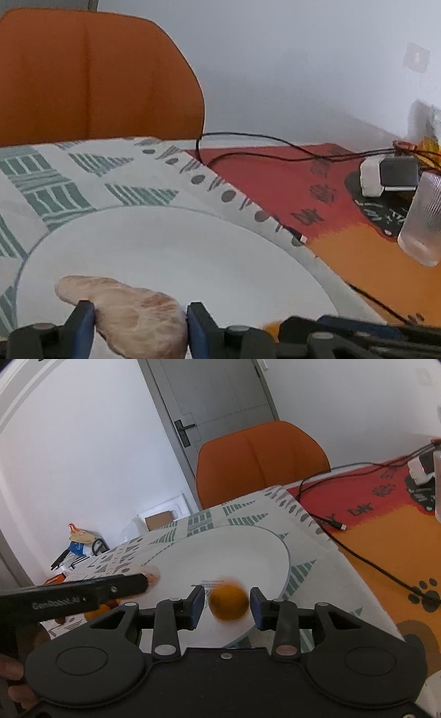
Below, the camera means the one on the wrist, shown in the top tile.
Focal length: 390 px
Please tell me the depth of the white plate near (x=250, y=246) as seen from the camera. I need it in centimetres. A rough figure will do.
30 cm.
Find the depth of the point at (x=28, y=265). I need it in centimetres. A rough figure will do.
20 cm.
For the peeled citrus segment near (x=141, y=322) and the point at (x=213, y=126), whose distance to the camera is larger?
The point at (x=213, y=126).
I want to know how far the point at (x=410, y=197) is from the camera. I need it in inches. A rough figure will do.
25 in.
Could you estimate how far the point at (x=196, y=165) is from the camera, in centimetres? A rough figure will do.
46 cm.
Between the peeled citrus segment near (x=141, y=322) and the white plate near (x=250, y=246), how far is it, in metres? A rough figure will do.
0.18 m.
